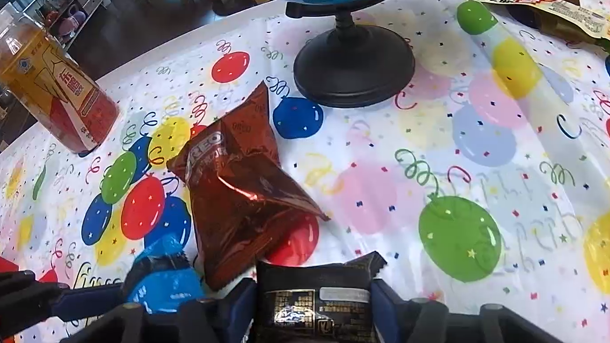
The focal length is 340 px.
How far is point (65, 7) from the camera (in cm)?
228.6
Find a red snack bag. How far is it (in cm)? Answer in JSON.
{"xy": [247, 203], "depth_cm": 16.2}
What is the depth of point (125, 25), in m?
2.36
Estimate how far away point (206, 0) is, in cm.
206.7
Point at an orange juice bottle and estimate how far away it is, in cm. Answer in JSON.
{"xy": [68, 116], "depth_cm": 24.8}
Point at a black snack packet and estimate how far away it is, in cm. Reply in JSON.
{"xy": [322, 302], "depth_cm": 13.1}
